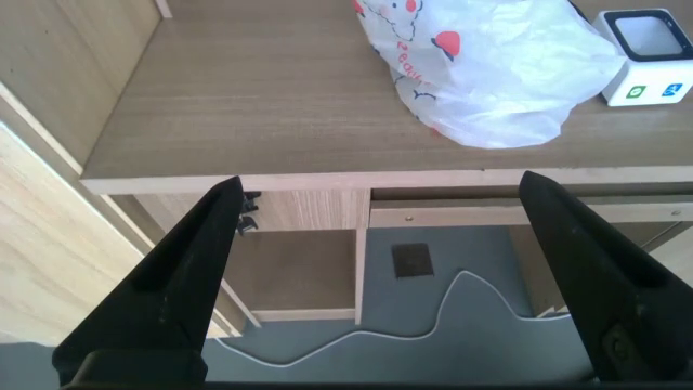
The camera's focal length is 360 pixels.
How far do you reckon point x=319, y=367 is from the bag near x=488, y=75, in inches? 30.8 inches
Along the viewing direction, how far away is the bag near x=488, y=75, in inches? 13.0 inches
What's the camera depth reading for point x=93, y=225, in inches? 16.9 inches
